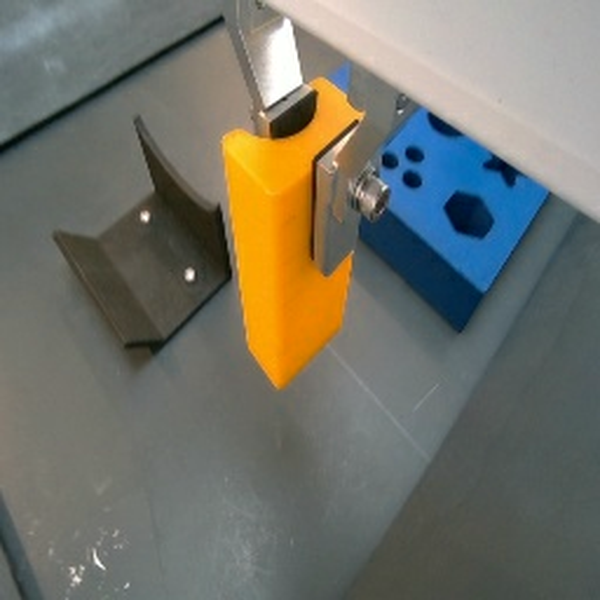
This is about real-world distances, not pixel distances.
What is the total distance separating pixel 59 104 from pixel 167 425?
1.120ft

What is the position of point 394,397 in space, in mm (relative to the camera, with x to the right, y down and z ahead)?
(84, 60, 302)

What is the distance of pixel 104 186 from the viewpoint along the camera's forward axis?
39.6 centimetres

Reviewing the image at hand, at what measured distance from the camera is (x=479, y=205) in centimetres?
33.0

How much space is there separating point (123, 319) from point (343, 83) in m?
0.286

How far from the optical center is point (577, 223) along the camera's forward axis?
374 mm

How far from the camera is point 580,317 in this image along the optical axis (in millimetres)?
284

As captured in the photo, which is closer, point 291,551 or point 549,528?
point 549,528

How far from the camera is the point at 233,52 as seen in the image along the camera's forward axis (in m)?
0.501

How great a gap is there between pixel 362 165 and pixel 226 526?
0.731 feet

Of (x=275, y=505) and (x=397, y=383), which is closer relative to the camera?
(x=275, y=505)

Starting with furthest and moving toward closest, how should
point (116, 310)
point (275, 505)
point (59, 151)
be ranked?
1. point (59, 151)
2. point (116, 310)
3. point (275, 505)

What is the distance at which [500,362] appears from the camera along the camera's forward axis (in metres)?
0.302

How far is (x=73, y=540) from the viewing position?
256mm

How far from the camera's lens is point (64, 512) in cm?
26.3

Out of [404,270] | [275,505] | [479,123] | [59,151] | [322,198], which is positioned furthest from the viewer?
[59,151]

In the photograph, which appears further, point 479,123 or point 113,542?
point 113,542

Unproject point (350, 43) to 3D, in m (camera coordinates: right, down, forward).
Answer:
(0.013, -0.044, 0.083)

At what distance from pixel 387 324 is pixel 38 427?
0.975 feet

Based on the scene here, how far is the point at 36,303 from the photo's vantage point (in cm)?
33.5

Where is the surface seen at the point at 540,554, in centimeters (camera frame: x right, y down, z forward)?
(13.0, 10.0, 19.0)

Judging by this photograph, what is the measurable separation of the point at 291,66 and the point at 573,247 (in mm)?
349

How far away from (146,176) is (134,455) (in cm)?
23.2
